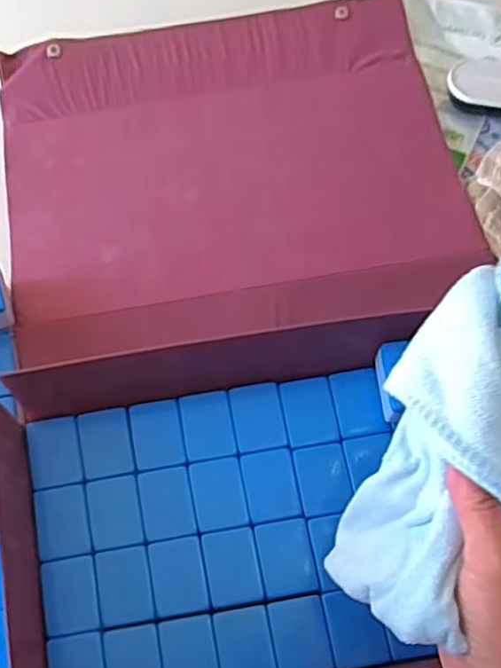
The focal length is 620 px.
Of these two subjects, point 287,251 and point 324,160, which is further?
point 324,160

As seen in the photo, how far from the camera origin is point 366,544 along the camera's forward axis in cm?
32.0

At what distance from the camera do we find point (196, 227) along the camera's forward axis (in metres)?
0.52

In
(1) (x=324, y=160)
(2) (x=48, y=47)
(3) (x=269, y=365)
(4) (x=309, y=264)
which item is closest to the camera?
(3) (x=269, y=365)

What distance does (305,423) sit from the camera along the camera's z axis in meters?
0.43

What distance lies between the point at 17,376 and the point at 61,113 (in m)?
0.29

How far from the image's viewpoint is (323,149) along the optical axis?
570 mm

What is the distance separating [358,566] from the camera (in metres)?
0.32

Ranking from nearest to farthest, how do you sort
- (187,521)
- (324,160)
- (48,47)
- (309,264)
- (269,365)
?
(187,521) → (269,365) → (309,264) → (324,160) → (48,47)

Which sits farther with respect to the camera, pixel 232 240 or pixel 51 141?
pixel 51 141

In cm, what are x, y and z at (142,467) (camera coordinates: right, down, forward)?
(-7.5, 9.4, 41.6)

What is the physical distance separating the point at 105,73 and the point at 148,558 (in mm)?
438

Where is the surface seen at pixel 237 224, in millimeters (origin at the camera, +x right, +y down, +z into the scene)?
(-12, -77, 519)

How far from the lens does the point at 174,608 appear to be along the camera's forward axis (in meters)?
0.37

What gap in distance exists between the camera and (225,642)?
0.36m

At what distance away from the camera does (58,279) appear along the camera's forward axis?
19.68 inches

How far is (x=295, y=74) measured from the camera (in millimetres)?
625

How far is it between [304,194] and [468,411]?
303 mm

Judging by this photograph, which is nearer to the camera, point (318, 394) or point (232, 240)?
point (318, 394)

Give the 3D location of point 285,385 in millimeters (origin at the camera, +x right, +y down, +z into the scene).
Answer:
(24, 41, 450)

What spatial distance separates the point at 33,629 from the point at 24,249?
300mm

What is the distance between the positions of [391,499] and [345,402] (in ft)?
0.42

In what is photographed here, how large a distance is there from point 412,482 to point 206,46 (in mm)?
469
